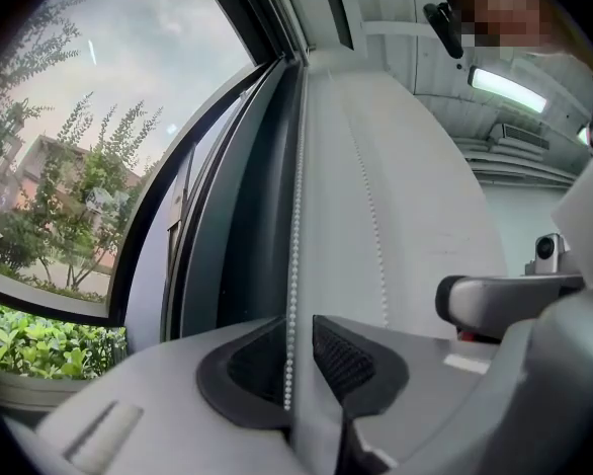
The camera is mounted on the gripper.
The z-distance from the camera to point (323, 182) is 195 mm.
The z-distance from the camera to point (190, 299) is 90 mm.
The z-distance from the camera to point (192, 254) is 97 mm.
The z-distance from the camera to point (281, 279) is 139 mm.
The z-distance from the camera to point (313, 279) is 154 mm.
The z-distance from the camera to point (316, 100) is 287 mm.
The camera sees point (315, 126) at a depth of 242 mm.
Measured point to point, point (192, 254) and point (315, 126) are 280 mm apart.
